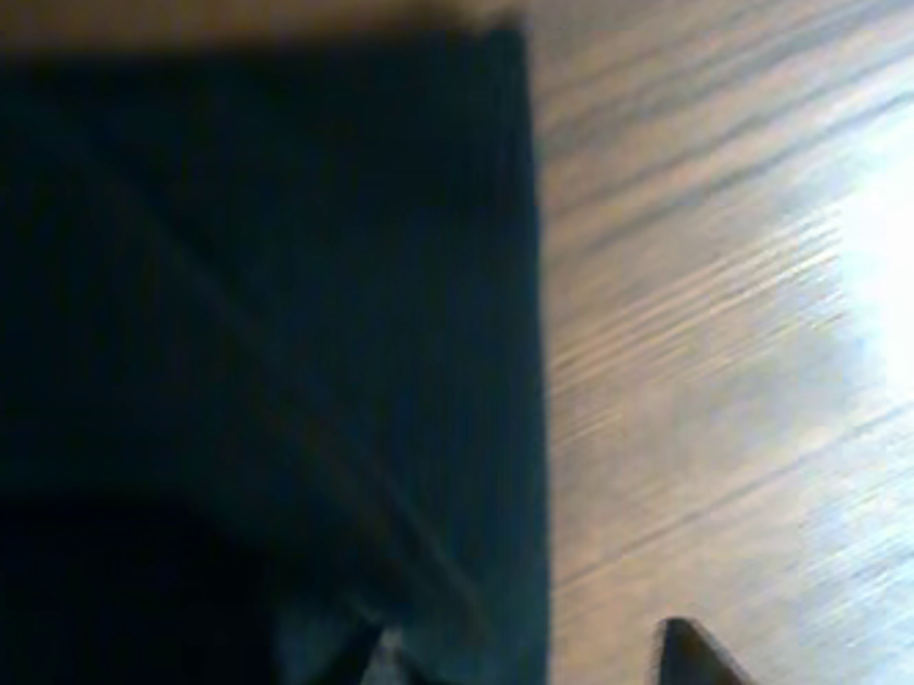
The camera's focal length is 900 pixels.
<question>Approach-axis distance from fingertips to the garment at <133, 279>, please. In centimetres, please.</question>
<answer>Roughly 8.1 centimeters.</answer>
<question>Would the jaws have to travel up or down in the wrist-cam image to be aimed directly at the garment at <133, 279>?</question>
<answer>Up, in its own frame.</answer>
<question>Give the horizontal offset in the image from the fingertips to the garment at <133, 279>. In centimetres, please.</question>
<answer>For the garment at <133, 279>: 7.3 centimeters left.</answer>
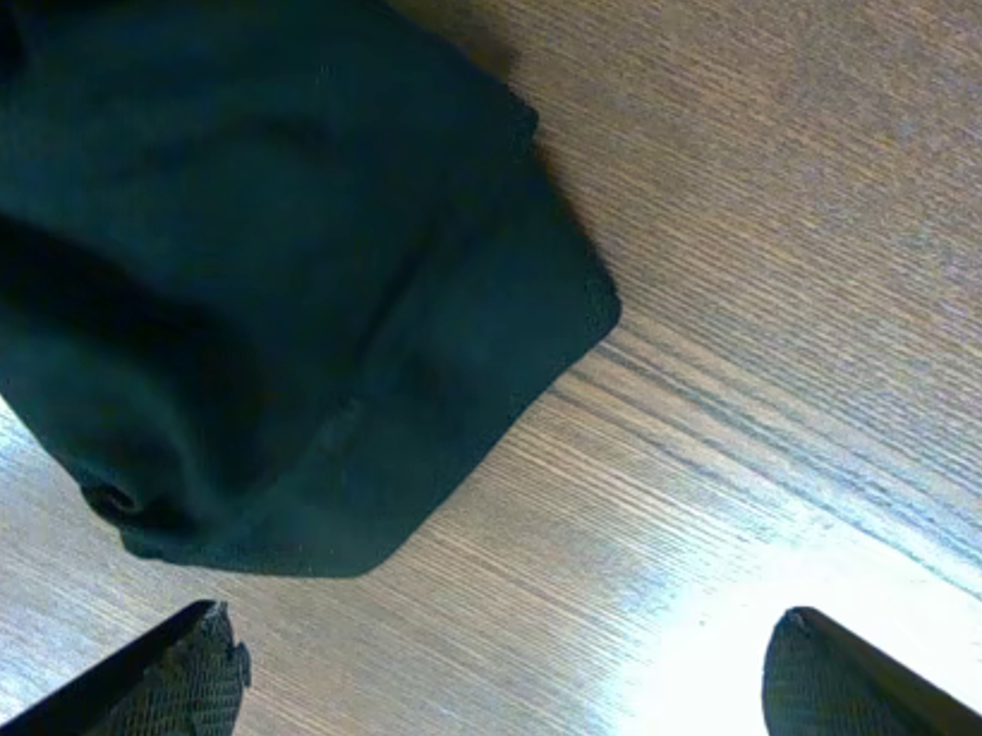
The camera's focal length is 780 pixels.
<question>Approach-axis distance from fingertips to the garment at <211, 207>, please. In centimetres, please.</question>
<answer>Roughly 16.0 centimeters.</answer>
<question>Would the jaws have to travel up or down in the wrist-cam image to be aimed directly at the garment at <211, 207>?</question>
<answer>Up, in its own frame.</answer>
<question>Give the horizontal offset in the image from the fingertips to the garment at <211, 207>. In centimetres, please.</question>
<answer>For the garment at <211, 207>: 8.9 centimeters left.</answer>
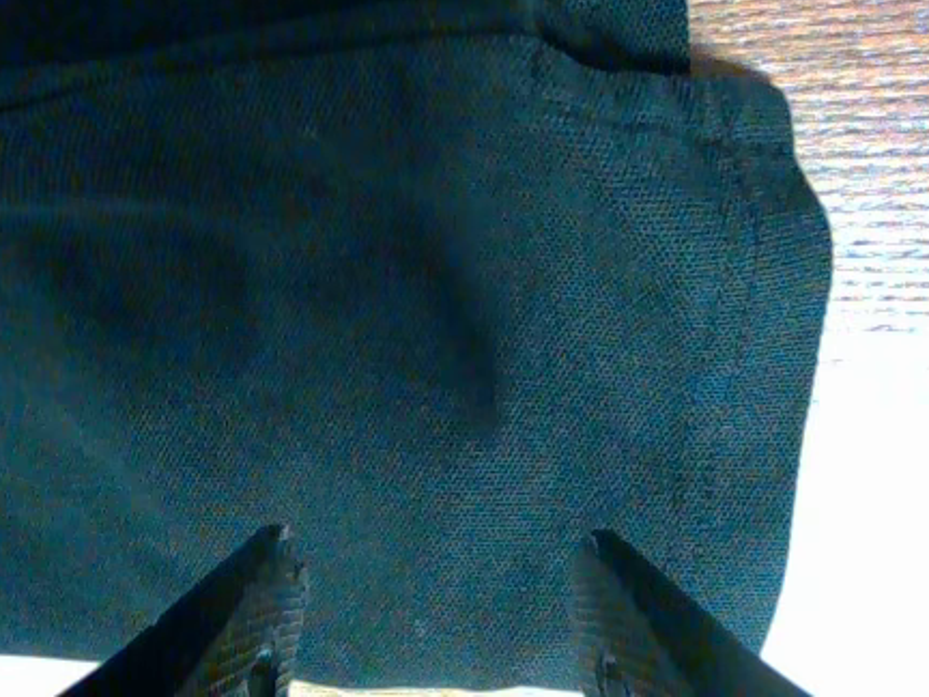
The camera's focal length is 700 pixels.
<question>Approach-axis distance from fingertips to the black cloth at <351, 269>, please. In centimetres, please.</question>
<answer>Roughly 4.7 centimeters.</answer>
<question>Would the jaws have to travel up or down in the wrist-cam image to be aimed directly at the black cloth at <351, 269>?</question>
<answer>Up, in its own frame.</answer>
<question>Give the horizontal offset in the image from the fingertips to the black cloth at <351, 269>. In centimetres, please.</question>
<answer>For the black cloth at <351, 269>: 1.5 centimeters left.</answer>
